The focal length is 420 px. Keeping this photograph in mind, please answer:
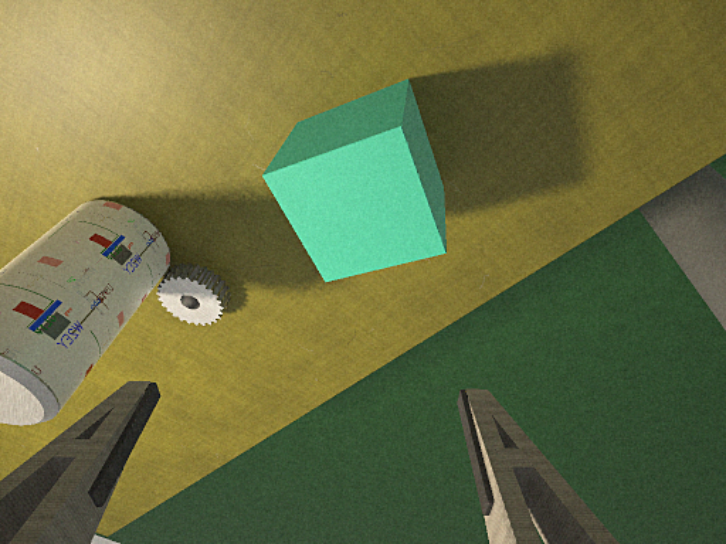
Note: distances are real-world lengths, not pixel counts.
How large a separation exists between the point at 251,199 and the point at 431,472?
7.372ft

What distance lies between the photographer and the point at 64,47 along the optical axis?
8.27 inches

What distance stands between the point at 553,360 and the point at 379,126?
156.8 centimetres

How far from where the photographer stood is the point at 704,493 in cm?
197.5

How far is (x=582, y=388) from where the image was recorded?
63.07 inches

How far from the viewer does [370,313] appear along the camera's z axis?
0.304 meters

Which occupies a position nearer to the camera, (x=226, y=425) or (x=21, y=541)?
(x=21, y=541)

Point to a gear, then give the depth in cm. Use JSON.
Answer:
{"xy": [197, 286], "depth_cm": 28.6}

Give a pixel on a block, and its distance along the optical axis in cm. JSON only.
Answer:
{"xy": [362, 184], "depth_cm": 17.0}

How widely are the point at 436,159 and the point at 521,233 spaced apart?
0.226 ft

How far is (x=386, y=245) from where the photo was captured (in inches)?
7.40

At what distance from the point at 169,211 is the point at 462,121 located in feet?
0.611

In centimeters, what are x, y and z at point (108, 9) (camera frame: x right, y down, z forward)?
(-11.9, -12.3, 19.6)

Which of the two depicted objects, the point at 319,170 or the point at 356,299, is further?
the point at 356,299

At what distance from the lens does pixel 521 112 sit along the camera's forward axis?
0.665 feet

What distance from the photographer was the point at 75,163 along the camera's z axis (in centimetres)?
25.3

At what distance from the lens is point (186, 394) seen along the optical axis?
0.407 metres

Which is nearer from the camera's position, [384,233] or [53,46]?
[384,233]

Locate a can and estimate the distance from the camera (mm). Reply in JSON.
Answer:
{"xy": [71, 303], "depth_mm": 211}

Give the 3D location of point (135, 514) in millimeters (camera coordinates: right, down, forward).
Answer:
(-354, 378, 654)
